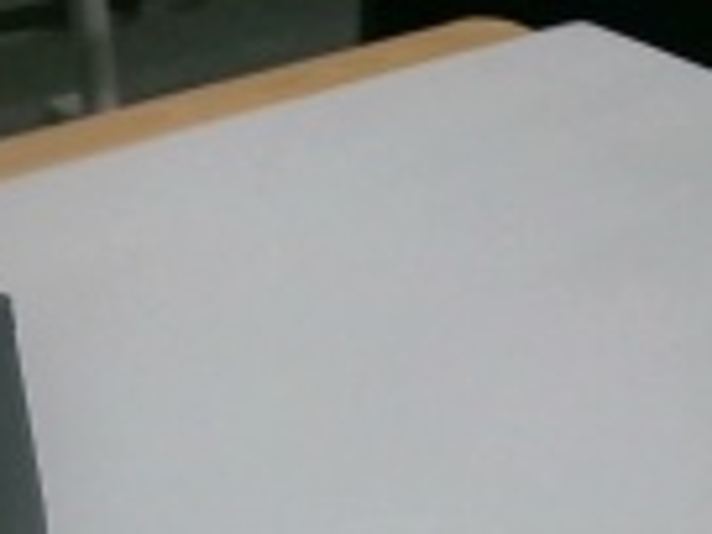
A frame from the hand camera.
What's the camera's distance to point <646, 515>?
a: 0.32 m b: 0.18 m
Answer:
a
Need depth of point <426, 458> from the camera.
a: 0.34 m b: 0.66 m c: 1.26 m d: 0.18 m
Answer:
a
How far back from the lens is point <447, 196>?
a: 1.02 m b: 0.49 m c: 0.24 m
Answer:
b
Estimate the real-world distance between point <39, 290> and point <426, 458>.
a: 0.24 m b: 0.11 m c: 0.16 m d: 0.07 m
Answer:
c
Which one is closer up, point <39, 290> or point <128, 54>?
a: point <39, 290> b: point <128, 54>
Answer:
a
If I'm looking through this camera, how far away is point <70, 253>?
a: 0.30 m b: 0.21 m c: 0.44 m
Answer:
c
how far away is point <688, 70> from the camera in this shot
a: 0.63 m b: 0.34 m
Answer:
a
